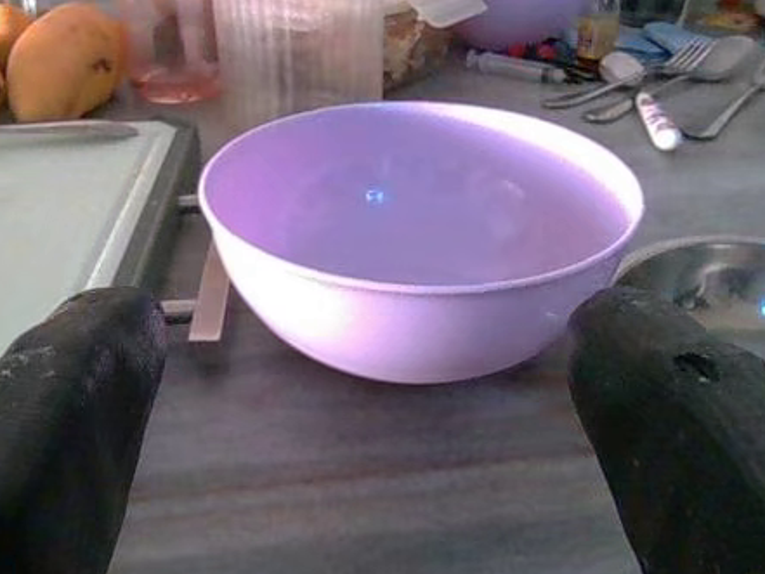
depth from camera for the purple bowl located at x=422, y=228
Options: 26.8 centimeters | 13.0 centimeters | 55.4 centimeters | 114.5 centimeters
26.8 centimeters

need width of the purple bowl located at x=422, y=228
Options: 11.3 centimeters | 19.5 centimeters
11.3 centimeters

